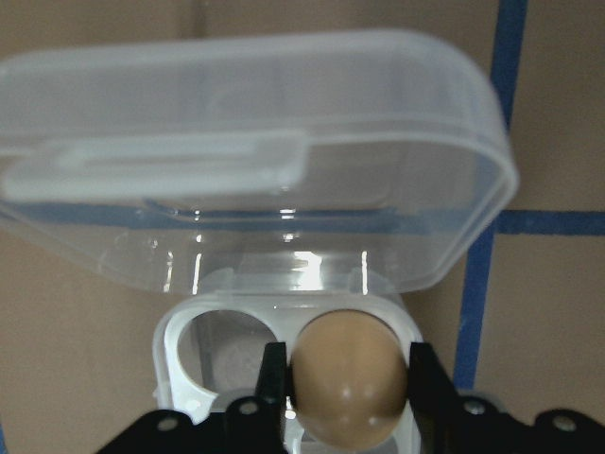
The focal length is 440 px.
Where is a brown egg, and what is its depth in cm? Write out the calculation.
Pixel: (350, 373)
Opposite edges: (294, 385), (407, 375)
Span in the image = √((407 − 294)² + (385 − 375)²) = 113 px
Real span ≈ 3.6 cm
Distance = focal length × real span / span in the image = 440 × 3.6 / 113 = 14.0 cm
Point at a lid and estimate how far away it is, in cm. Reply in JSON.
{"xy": [328, 161], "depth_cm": 16.9}
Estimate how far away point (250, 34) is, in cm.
16.4
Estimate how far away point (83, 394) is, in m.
0.220
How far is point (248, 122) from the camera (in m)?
0.165
